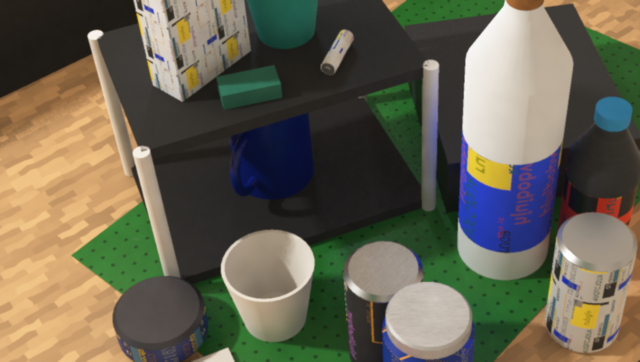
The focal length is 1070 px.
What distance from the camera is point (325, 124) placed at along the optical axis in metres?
1.173

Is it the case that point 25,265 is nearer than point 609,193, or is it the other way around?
point 609,193

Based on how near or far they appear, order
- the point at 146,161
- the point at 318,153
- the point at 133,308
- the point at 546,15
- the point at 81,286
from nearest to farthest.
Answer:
the point at 546,15 → the point at 146,161 → the point at 133,308 → the point at 81,286 → the point at 318,153

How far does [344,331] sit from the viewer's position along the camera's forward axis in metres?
0.989

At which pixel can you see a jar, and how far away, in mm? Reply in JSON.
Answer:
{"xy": [428, 325], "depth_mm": 810}

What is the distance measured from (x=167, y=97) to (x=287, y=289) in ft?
0.710

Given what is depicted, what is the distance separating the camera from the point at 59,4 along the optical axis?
4.350ft

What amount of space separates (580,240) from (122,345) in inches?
16.43

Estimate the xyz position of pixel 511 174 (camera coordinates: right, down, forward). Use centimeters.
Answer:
(16.5, -0.6, 91.8)

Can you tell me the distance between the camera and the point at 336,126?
1169mm

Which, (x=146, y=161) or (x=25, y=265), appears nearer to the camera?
(x=146, y=161)

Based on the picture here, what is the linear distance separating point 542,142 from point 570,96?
21.6 cm

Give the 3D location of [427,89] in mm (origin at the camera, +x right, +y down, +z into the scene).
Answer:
(98, -84, 973)

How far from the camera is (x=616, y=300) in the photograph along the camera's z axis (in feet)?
2.972

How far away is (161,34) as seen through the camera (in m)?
0.900

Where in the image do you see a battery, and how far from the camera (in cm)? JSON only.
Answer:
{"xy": [336, 52], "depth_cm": 96.1}

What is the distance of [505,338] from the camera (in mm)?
972

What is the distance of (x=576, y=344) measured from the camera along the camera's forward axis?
94.6 centimetres

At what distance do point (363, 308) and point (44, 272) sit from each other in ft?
1.193
